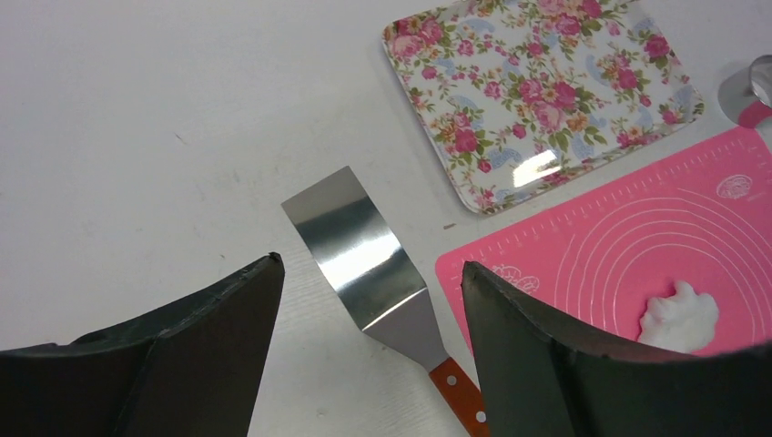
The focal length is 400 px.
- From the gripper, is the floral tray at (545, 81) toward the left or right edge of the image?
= right
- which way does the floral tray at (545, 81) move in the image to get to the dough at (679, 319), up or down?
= down
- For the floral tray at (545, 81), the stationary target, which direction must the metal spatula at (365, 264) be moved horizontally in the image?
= right
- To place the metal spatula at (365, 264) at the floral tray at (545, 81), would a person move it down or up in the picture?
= up
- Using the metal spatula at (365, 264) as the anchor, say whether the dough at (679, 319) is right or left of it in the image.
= right
